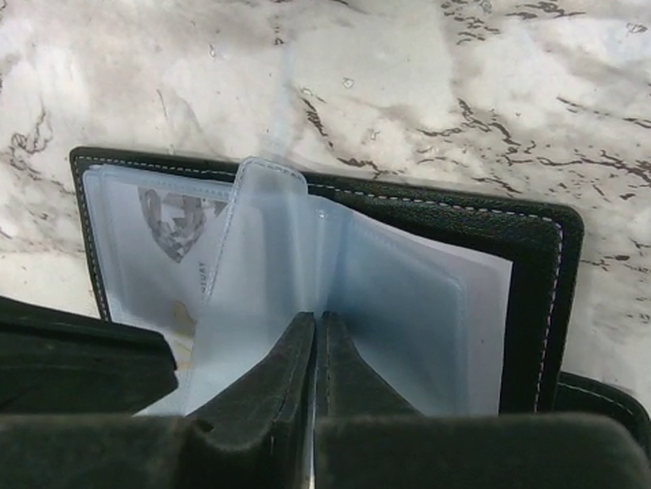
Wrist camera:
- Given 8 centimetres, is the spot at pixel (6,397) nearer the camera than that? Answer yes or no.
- No
